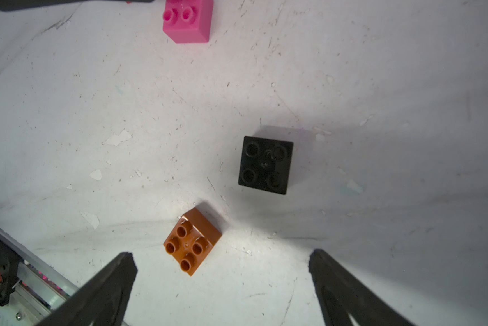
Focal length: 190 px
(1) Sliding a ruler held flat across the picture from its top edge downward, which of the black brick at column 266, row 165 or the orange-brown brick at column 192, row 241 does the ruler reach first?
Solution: the black brick
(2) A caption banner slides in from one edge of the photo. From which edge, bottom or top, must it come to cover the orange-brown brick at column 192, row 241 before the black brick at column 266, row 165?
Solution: bottom
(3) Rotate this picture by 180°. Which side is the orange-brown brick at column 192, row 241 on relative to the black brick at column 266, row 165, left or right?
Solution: right
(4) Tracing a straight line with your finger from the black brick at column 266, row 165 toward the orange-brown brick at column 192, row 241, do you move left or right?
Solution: left
